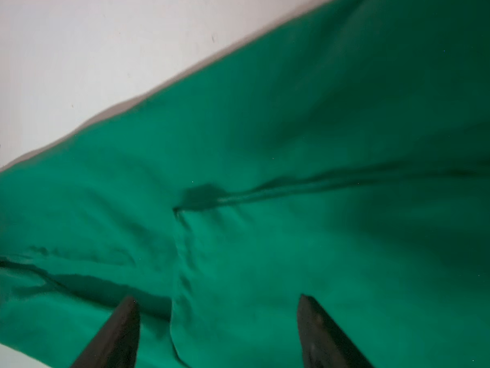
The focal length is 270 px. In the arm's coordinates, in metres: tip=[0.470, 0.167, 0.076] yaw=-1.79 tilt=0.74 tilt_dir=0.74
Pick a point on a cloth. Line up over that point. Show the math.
Cloth: pixel (382, 164)
Going straight down, the gripper lands at: (278, 256)
Offset right in the image ≈ 0.044 m
Offset up in the image ≈ 0.046 m
Image right, in the arm's axes = (cos(yaw), sin(yaw)) = (cos(-1.79), sin(-1.79)) = (-0.217, -0.976)
Image up, in the arm's axes = (-sin(yaw), cos(yaw)) = (0.976, -0.217)
Move = offset right * image right + offset up * image up = 0.044 * (-0.217, -0.976) + 0.046 * (0.976, -0.217) = (0.035, -0.053) m
Target = tip + move = (0.470, 0.167) + (0.035, -0.053) = (0.505, 0.114) m
Length of the move = sqrt(0.035^2 + (-0.053)^2) = 0.064 m
Already lined up (within 0.02 m)? 0.064 >= 0.02, so no
